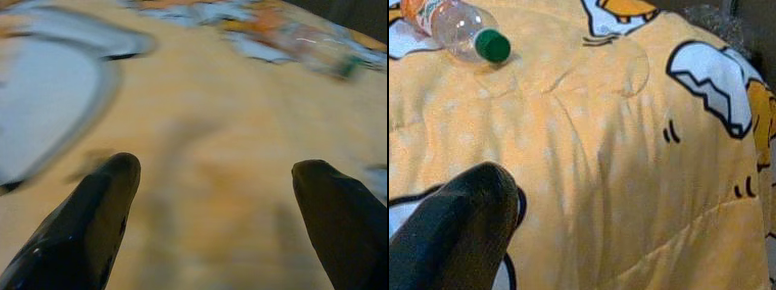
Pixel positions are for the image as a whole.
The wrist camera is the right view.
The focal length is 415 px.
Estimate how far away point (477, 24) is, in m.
0.412
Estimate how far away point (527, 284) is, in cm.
32.2
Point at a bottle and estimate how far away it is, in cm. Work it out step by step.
Pixel: (456, 21)
Edges: (444, 48), (469, 4)
Size in pixels = √((469 − 444)² + (48 − 4)²) = 51 px
Real size ≈ 5.3 cm
Depth = focal length × real size ÷ size in pixels = 415 × 5.3 ÷ 51 = 43.1 cm
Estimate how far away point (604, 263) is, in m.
0.376
